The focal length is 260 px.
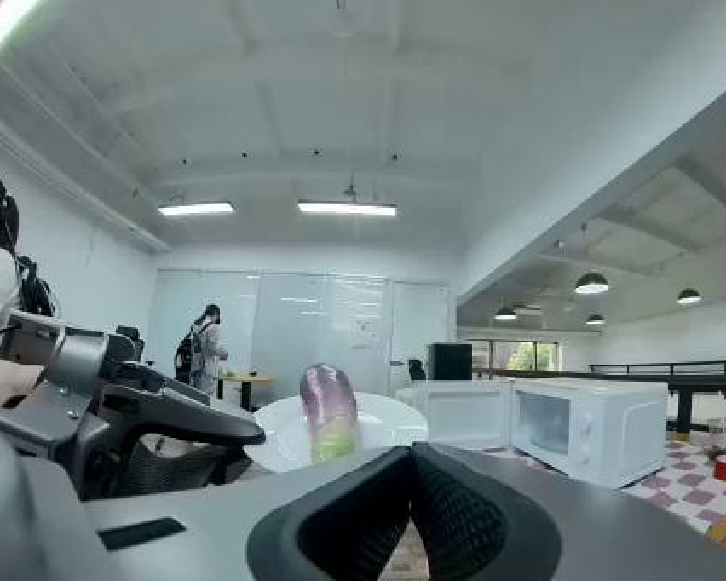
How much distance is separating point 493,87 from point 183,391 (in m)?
3.32

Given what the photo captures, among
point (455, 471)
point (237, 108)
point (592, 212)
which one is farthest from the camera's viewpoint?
point (237, 108)

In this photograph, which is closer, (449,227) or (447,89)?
(447,89)

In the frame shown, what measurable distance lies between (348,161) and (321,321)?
8.120 ft

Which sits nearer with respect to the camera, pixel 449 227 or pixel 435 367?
pixel 435 367

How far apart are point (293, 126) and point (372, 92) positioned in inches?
43.48

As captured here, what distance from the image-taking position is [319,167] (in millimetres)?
3680

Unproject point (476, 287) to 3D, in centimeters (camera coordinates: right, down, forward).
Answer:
(164.3, -7.1, 352.6)

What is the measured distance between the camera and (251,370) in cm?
411.1

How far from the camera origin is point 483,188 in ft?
10.84

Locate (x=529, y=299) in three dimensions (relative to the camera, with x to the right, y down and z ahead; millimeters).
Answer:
(3636, 130, 4936)

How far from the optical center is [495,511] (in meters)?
0.05

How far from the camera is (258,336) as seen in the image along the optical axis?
13.936 ft

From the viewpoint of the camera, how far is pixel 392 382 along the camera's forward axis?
391.3cm

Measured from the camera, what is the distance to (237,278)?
14.884 feet

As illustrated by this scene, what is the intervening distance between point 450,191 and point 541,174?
1.82 metres

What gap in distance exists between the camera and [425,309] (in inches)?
164.43

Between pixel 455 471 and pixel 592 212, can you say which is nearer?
pixel 455 471

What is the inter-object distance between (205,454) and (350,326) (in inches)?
160.13

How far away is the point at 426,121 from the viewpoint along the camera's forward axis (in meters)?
2.78

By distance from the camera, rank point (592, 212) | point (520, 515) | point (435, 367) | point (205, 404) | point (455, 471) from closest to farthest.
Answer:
point (520, 515), point (455, 471), point (205, 404), point (592, 212), point (435, 367)

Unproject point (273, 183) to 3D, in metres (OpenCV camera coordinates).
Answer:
(-1.459, -1.716, 4.063)

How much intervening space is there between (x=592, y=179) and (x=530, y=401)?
161.6cm
